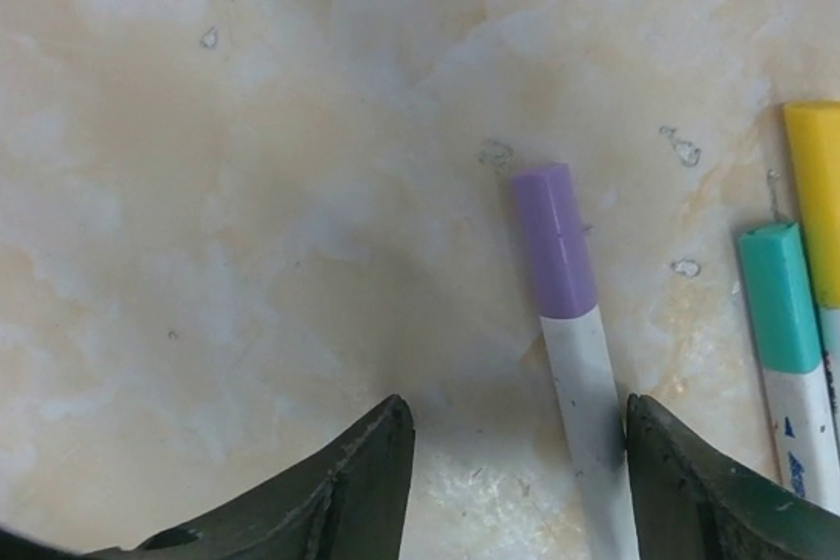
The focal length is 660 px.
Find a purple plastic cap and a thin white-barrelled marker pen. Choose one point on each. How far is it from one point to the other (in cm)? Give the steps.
Purple plastic cap: pixel (551, 241), depth ≈ 13.4 cm
Thin white-barrelled marker pen: pixel (589, 419), depth ≈ 14.6 cm
Offset in the image plane ≈ 3.9 cm
Depth offset = 14.6 - 13.4 = 1.2 cm
Straight-line distance = √(offset in the image plane² + depth offset²) = √(3.9² + 1.2²) = 4.1 cm
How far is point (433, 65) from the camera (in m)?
0.130
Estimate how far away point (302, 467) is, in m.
0.102
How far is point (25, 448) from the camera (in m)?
0.155
